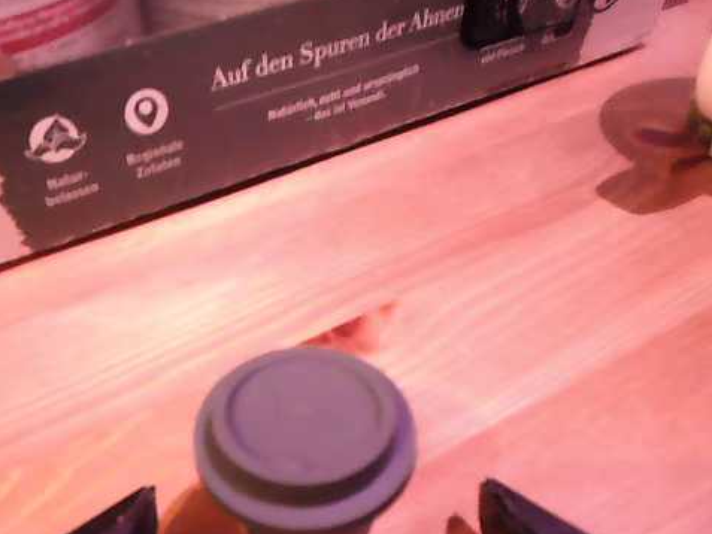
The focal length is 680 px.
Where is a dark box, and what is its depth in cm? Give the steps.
Position in the image: (254, 94)
Edges: (220, 24), (261, 175)
Apparent span = √((261 - 220)² + (175 - 24)²) = 156 px
Actual span ≈ 4.8 cm
Distance from the camera = focal length × actual span / apparent span = 680 × 4.8 / 156 = 20.9 cm
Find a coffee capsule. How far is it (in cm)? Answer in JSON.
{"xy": [306, 457], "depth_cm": 9.9}
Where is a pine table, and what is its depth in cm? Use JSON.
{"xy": [581, 379], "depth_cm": 16.0}
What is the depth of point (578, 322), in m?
0.17
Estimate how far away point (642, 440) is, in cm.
14.7
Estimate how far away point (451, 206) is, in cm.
20.8
